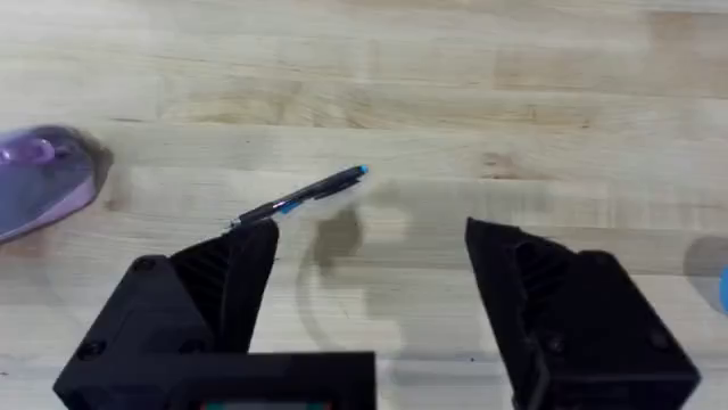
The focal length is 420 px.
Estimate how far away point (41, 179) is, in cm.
34.8
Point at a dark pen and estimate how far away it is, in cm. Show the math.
Position in the image: (345, 178)
Edge pixels: (231, 227), (368, 169)
Size in the image = √((368 − 231)² + (227 − 169)²) = 149 px
Real size ≈ 14.5 cm
Distance = focal length × real size / size in the image = 420 × 14.5 / 149 = 40.9 cm
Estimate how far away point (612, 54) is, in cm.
42.9
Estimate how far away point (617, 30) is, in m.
0.431
